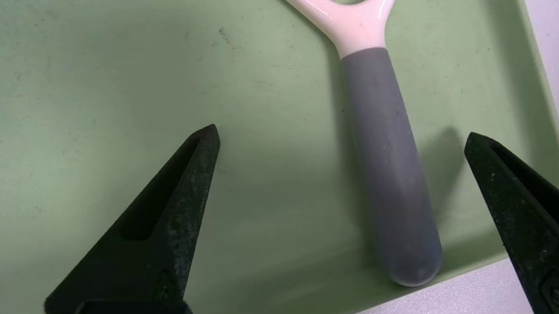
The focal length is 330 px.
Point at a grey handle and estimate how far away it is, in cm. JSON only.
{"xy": [409, 248], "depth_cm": 11.5}
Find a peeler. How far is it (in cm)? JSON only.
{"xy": [351, 22], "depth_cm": 11.6}
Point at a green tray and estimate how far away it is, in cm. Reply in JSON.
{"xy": [144, 52], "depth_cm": 12.4}
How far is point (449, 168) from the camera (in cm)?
13.4
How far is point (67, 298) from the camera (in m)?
0.062
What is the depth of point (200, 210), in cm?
10.3
